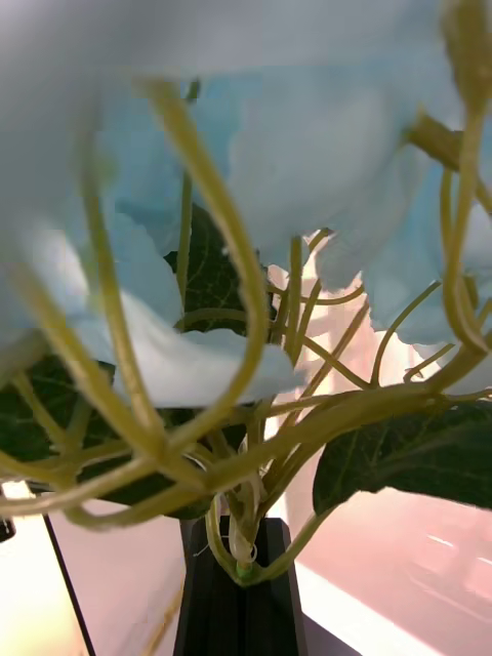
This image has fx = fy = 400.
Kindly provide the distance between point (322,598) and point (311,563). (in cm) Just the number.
3.8
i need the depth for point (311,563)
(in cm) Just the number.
41.1
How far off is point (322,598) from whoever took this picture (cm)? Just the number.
40.9
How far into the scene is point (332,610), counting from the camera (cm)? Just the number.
40.2
